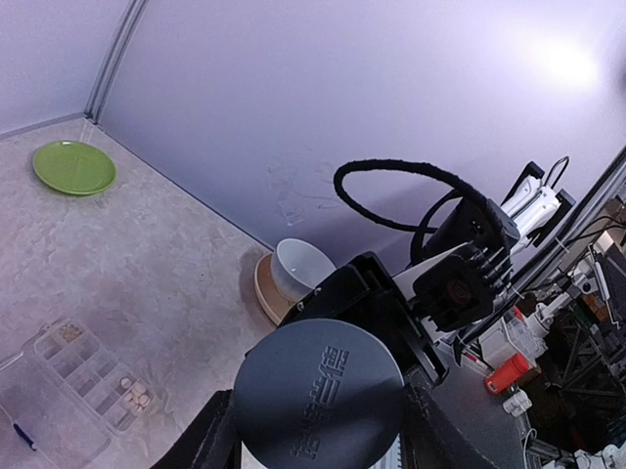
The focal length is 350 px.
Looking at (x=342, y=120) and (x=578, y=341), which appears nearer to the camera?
(x=342, y=120)

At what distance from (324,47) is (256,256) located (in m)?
0.399

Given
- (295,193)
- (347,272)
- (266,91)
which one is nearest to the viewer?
(347,272)

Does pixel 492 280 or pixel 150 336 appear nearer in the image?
pixel 492 280

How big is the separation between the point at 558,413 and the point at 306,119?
3372 millimetres

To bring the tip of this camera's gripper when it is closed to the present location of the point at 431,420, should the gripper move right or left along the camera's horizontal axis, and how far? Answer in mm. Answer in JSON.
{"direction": "right", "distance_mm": 27}

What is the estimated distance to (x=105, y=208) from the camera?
46.6 cm

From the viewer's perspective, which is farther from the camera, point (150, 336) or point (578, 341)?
point (578, 341)

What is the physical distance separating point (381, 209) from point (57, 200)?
577 mm

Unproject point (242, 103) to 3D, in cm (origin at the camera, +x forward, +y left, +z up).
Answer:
(63.0, 14.0, 25.7)

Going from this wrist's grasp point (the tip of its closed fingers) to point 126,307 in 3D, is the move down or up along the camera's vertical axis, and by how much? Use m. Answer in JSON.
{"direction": "down", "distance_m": 0.037}

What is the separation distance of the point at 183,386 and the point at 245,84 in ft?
1.748

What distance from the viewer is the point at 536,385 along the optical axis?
2582 millimetres

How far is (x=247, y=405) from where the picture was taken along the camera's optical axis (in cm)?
8.9

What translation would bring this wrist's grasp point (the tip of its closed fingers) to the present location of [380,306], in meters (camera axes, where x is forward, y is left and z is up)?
(0.110, -0.039, 0.008)

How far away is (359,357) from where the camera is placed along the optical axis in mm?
95

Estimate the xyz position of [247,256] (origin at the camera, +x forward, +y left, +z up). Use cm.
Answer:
(59.7, 11.5, -3.7)

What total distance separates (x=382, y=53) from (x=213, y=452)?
2.060ft

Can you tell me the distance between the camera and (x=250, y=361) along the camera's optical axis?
0.095 meters

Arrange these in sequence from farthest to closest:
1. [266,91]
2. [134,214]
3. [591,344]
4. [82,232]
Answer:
[591,344] → [266,91] → [134,214] → [82,232]

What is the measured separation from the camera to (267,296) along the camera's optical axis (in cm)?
50.6

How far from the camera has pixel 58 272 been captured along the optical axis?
33.8 cm

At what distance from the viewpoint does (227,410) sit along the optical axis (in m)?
0.085

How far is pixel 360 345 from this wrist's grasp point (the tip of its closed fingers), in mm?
23

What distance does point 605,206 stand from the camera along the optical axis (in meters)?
0.552

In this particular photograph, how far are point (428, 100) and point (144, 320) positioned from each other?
1.887 ft

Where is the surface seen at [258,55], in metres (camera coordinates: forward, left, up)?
(0.585, 0.104, 0.338)
